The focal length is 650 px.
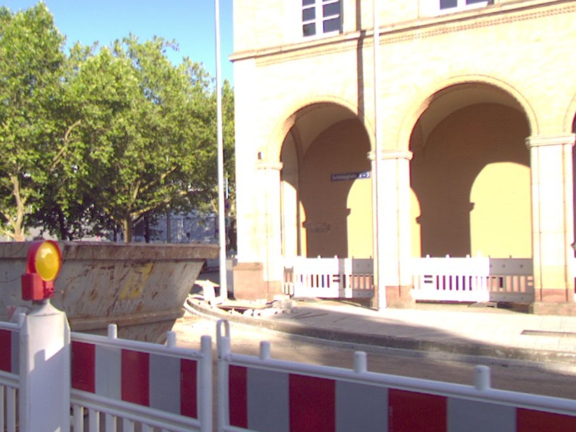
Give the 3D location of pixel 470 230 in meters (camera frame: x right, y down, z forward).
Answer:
(4.37, 0.37, 17.48)

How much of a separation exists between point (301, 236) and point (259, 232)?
10.2ft

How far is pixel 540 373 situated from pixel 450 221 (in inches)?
333

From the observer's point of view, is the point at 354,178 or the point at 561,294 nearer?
the point at 561,294

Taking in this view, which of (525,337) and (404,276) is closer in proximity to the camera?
(525,337)

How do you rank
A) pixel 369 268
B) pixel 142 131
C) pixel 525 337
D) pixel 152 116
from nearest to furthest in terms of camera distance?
pixel 525 337
pixel 369 268
pixel 152 116
pixel 142 131

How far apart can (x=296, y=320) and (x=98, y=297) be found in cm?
839

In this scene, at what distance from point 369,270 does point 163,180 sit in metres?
32.4

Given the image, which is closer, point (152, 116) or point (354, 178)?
point (354, 178)

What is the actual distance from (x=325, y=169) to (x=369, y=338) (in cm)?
837

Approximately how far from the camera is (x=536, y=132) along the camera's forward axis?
17033 millimetres

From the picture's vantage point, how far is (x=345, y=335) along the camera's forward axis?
1140 cm

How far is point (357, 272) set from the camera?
53.0 feet

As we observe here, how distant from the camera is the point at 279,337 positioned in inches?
477

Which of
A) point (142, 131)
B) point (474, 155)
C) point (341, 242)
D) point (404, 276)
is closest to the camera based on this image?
point (404, 276)

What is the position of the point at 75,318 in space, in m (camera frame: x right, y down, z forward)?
(-1.65, 0.78, 4.88)

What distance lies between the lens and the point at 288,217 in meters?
19.0

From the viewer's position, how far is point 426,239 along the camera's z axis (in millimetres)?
17816

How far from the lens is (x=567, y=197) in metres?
13.8

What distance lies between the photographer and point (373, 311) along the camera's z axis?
14651 millimetres

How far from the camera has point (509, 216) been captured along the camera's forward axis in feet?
56.3

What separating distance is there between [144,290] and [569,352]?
267 inches

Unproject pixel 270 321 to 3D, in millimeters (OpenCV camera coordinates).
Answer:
(-355, 2007, 12855)
